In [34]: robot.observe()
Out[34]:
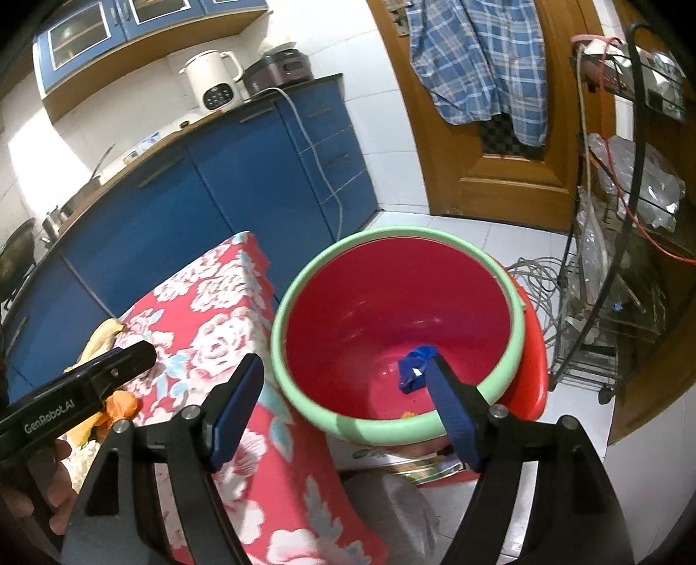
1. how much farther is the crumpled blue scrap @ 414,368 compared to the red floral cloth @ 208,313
11.4 cm.
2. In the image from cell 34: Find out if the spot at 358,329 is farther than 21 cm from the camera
Yep.
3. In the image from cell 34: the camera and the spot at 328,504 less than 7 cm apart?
Nope.
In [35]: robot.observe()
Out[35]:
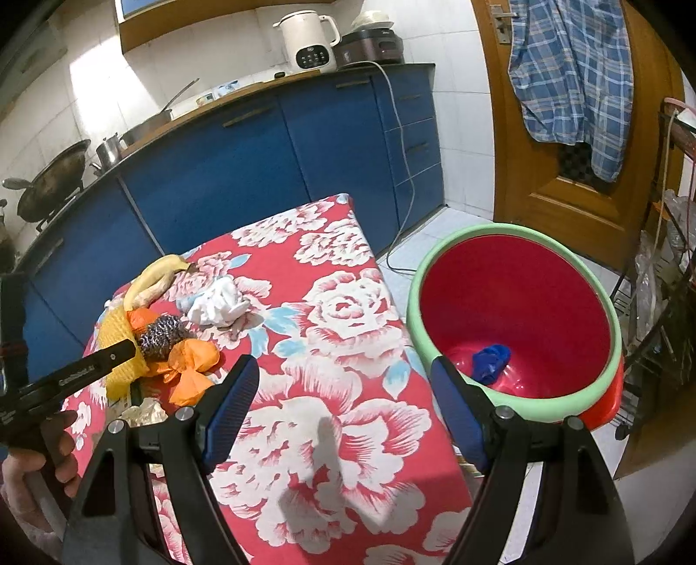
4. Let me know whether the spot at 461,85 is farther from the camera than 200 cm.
Nope.
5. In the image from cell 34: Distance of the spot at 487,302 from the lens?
27.2 cm.
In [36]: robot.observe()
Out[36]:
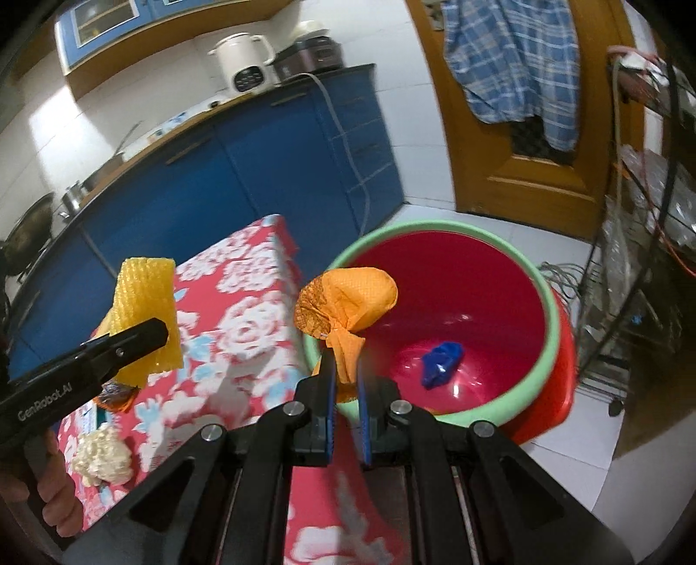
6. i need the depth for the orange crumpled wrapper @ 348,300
12.9 cm.
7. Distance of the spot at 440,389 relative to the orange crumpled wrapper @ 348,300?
35.2 cm.
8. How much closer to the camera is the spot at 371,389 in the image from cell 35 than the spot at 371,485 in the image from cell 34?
8.5 cm.
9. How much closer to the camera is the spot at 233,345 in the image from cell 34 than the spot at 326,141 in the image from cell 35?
51.0 cm.
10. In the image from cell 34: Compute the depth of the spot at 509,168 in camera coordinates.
84.8 cm.
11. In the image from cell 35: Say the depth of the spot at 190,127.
48.7 cm.
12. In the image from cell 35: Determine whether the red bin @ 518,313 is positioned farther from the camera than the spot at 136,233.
Nope.
